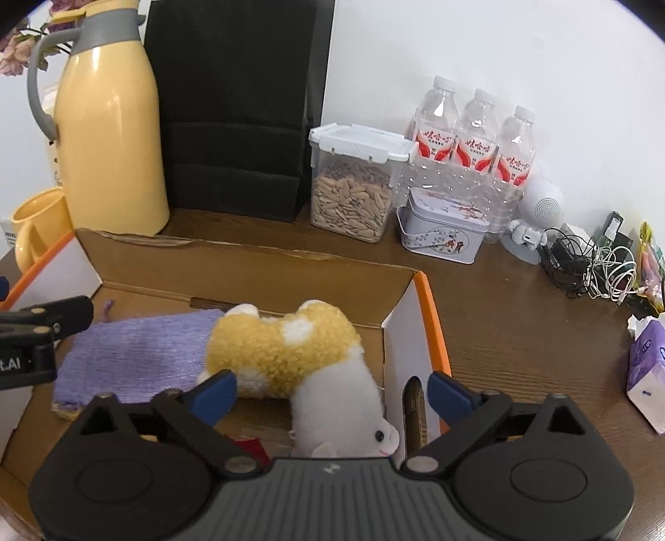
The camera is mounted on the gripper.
1. In this image, which is closer: pixel 545,310 or pixel 251,252?
pixel 251,252
2. Tell me: pixel 403,337 or pixel 87,224, which is nearer the camera?
pixel 403,337
3. Does pixel 322,225 or pixel 132,84 sit farther from the camera?
pixel 322,225
4. Now find how far pixel 322,225 is from pixel 132,84. A rough figure will do.
about 298 mm
5. What's the range from the camera to pixel 514,267? A rough figure will do.
about 410 mm
6. Estimate, in the real 3D scene, the distance from pixel 514,267 to pixel 403,337. A rough figure will do.
about 298 mm
7. Checking: how far is pixel 545,310 from pixel 87,224? A rough figure will do.
about 586 mm
